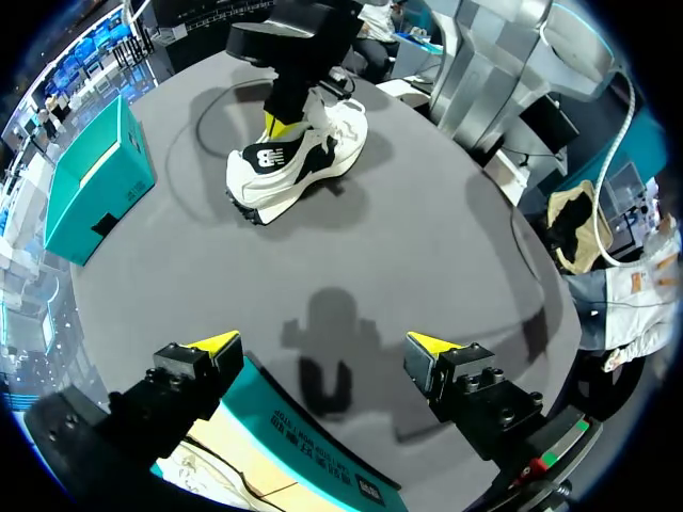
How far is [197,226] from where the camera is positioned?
13.24 inches

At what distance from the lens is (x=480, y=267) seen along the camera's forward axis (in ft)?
1.158

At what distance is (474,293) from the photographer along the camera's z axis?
33.7 centimetres

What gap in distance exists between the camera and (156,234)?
325mm

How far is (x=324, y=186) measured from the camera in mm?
376

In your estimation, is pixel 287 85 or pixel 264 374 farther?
pixel 264 374

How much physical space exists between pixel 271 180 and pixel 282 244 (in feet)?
0.334

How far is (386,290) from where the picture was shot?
0.329 meters

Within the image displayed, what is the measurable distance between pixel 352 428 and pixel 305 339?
0.158m

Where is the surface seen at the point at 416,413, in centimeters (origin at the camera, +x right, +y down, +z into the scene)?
(12.9, 24.7, 27.2)

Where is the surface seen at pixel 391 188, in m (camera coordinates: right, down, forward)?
(0.102, -0.121, 0.385)

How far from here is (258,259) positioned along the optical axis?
1.079ft

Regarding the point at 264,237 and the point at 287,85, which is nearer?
the point at 287,85

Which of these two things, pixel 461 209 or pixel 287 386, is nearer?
pixel 287 386

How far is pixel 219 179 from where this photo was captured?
0.366m

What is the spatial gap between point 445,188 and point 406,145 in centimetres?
12.4

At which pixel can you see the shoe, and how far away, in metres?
(303, 156), 0.291 metres
